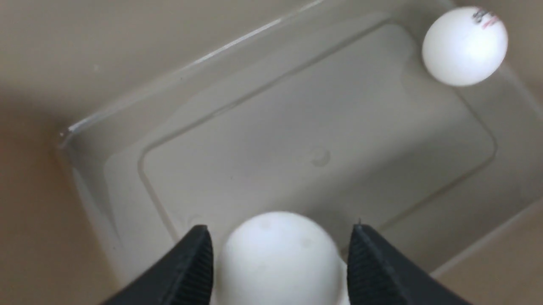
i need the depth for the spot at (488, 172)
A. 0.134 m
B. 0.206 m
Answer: B
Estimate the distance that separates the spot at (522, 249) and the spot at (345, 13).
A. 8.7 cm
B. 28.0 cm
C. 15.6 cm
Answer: C
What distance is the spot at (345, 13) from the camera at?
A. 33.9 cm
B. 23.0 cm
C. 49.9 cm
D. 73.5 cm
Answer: B
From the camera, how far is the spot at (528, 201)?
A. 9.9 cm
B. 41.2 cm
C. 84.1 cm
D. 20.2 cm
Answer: D
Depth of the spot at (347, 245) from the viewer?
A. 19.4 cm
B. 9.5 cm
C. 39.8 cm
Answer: A
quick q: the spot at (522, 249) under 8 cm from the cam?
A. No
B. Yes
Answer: A
